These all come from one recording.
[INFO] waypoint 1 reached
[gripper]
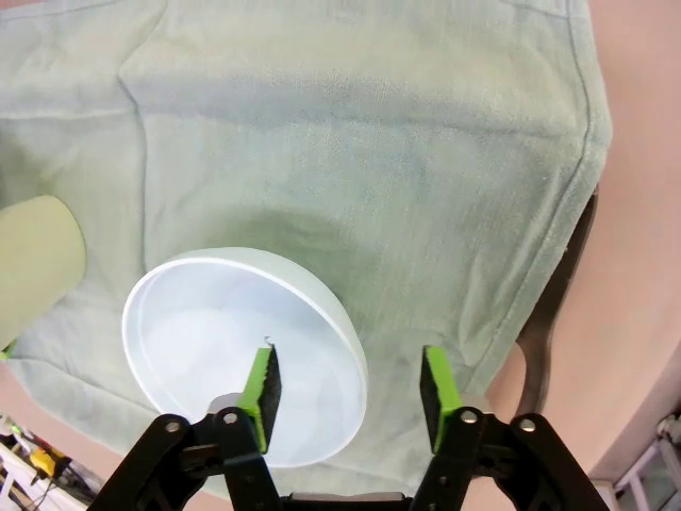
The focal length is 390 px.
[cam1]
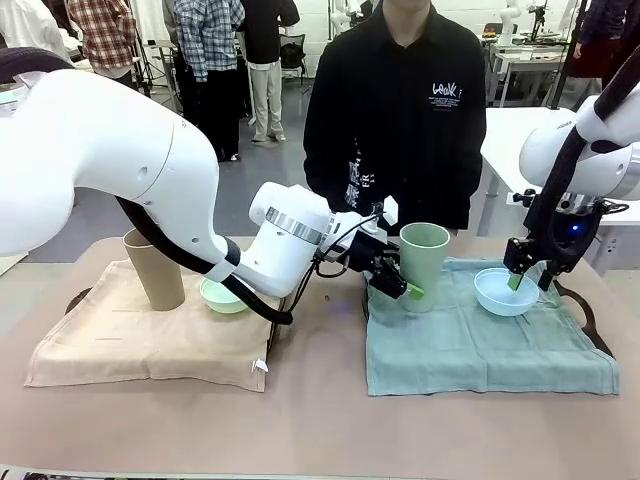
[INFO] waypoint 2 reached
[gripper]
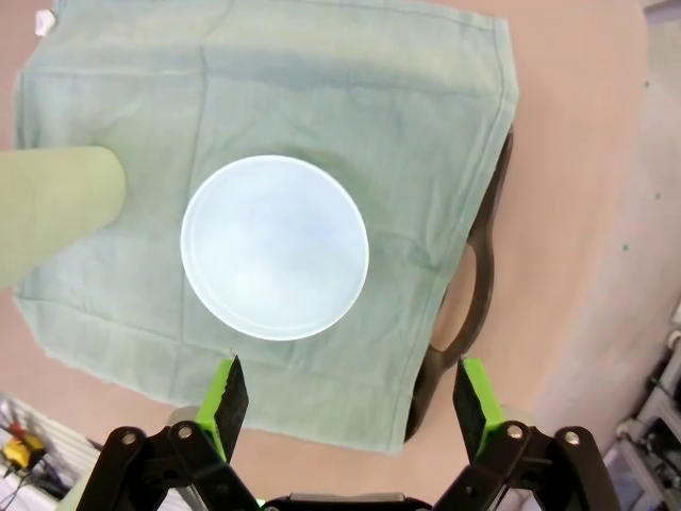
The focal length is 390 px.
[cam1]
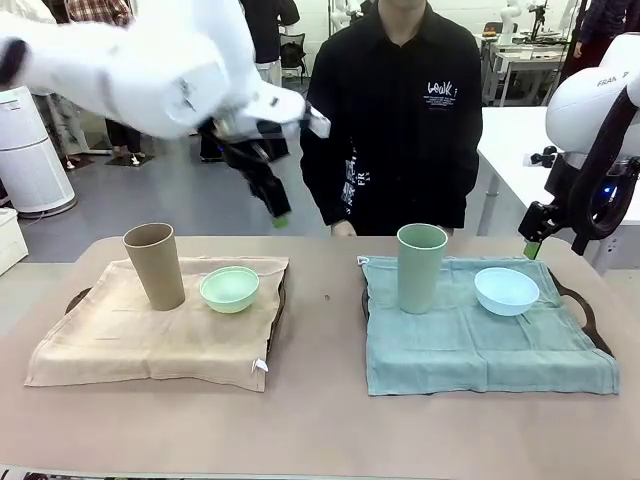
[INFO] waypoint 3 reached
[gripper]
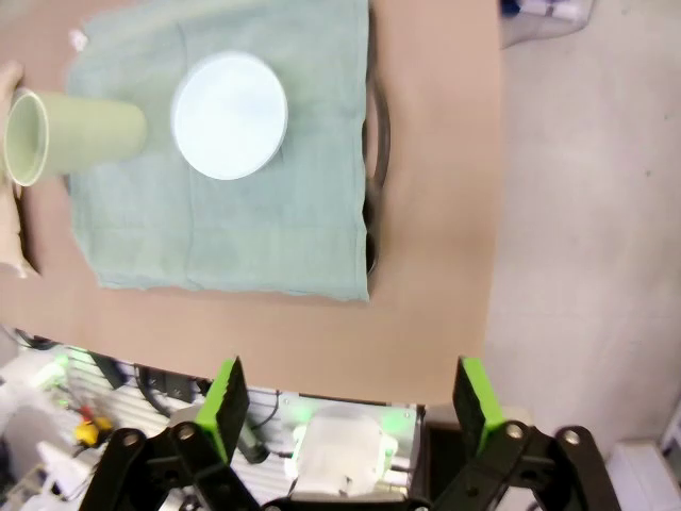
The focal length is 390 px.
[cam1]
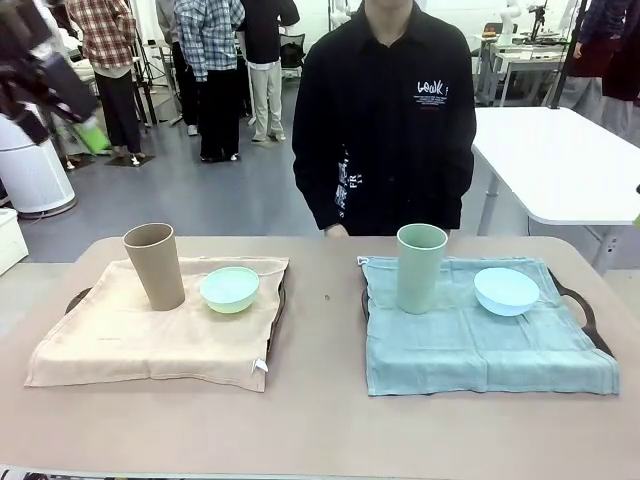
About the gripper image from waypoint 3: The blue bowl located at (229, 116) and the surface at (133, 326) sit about 34 centimetres from each other.
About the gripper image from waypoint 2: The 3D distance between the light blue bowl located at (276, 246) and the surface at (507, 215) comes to 16 centimetres.
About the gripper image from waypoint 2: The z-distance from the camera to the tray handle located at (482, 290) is 24 centimetres.
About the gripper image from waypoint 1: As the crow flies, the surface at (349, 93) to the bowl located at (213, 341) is 12 centimetres.
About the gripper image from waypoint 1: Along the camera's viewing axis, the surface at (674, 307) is 16 centimetres out.
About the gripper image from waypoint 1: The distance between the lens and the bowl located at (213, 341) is 17 centimetres.
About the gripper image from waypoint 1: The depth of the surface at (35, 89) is 15 centimetres.
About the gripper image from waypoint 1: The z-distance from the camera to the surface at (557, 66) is 13 centimetres.
